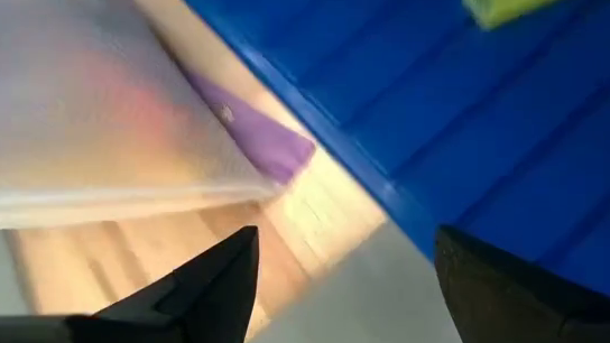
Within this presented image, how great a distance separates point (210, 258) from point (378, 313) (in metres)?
0.117

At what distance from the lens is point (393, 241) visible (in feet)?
0.581

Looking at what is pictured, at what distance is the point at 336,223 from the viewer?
18.6 centimetres

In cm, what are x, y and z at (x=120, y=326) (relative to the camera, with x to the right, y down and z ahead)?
(-2.1, 1.8, 4.2)

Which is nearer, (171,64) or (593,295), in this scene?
(593,295)

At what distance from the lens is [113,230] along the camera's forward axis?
0.218 metres

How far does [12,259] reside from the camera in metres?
0.232

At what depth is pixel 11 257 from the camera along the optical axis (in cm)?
23.3

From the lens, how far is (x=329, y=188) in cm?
19.1

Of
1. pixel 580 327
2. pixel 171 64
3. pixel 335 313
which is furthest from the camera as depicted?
pixel 171 64

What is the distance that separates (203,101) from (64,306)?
0.147 meters

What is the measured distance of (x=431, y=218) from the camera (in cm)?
15.7

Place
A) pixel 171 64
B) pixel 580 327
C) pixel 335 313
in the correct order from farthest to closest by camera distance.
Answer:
pixel 171 64, pixel 335 313, pixel 580 327

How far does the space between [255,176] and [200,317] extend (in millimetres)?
137

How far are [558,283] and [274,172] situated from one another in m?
0.150

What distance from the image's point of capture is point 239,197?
0.194 m

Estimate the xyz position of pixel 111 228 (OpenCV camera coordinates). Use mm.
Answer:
(-115, 34, 219)

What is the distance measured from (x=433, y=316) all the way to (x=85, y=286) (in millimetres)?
195

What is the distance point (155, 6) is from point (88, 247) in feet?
0.532

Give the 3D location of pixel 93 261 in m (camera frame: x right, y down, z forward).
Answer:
(-0.125, 0.054, 0.217)

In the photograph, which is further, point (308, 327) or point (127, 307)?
point (308, 327)

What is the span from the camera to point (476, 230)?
15.1cm

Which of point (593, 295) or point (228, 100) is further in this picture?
point (228, 100)
